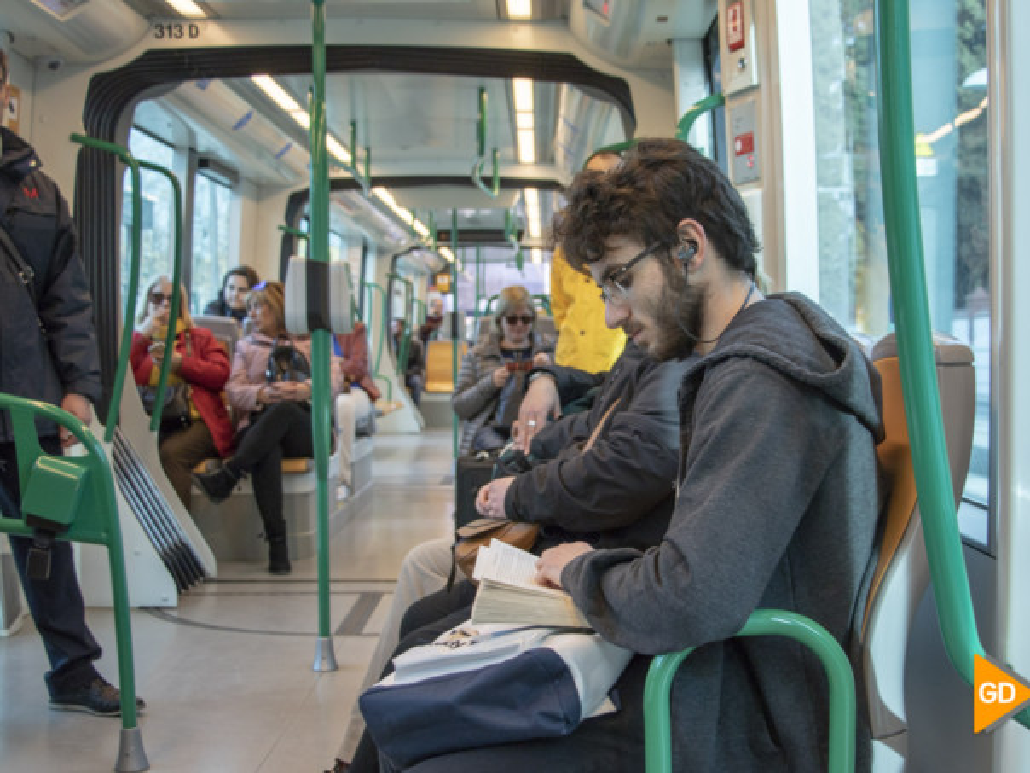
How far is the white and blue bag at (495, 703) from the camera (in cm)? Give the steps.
Edges: (359, 707), (632, 653)
Physical size ≈ 33.7 cm
Size in pixels = √((632 − 359)² + (707 − 653)²) = 278 px
Focal length ≈ 920 px
Distance = focal length × physical size ÷ size in pixels = 920 × 33.7 ÷ 278 = 111.5 cm
